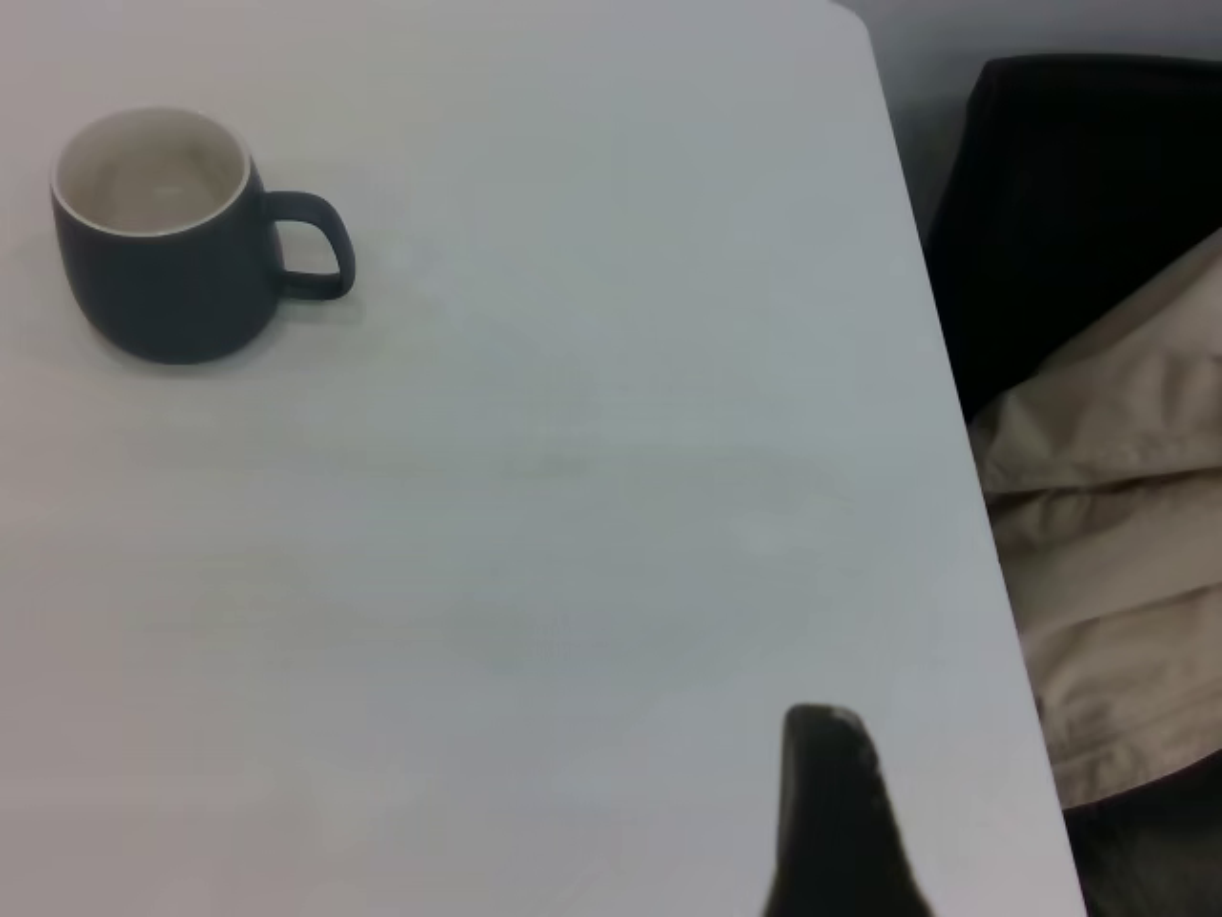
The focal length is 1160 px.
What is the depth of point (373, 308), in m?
0.587
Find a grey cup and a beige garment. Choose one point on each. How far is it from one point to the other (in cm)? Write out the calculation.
Grey cup: pixel (157, 239), depth: about 48.3 cm
Beige garment: pixel (1108, 478), depth: about 65.8 cm
Offset in the image plane: about 47.9 cm
Depth offset = 65.8 - 48.3 = 17.5 cm
Distance = sqrt(offset in the image plane^2 + depth offset^2) = sqrt(47.9^2 + 17.5^2) = 51.0 cm
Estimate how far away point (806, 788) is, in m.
0.105
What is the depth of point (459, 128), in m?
0.658
